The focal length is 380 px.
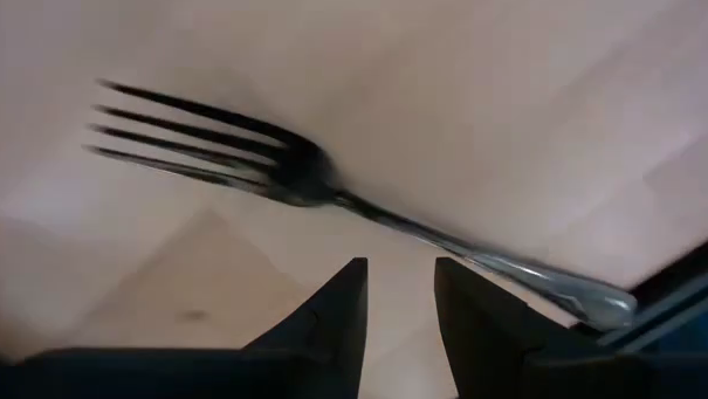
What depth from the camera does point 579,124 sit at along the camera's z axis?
0.128 m

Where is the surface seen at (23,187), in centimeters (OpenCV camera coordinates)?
(-11.1, -0.4, 13.0)

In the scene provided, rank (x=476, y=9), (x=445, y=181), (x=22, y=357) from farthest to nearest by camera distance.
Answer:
1. (x=22, y=357)
2. (x=445, y=181)
3. (x=476, y=9)

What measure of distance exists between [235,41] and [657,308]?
19.4 centimetres

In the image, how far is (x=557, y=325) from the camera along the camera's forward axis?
66 millimetres

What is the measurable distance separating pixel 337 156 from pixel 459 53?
51 mm

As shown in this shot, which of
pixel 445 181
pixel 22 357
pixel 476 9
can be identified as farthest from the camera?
pixel 22 357

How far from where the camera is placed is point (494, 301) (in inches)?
2.98

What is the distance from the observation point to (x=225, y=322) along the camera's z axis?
0.155 metres

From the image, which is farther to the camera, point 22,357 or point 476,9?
point 22,357

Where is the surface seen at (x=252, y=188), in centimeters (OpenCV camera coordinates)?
(-3.5, -0.4, 13.3)

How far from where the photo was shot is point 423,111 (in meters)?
0.125

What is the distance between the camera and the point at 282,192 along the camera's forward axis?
0.133m

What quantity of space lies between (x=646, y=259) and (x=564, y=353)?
131 mm

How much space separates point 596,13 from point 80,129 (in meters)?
0.167

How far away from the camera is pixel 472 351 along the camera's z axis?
7.6cm

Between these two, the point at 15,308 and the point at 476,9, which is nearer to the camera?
the point at 476,9

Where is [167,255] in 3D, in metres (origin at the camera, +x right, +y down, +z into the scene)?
(-0.069, 0.021, 0.142)

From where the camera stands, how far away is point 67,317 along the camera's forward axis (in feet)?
0.495

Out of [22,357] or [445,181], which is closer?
[445,181]

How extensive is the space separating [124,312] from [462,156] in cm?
14.4

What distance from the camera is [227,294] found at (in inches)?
5.90

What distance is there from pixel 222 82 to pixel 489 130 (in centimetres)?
8.8
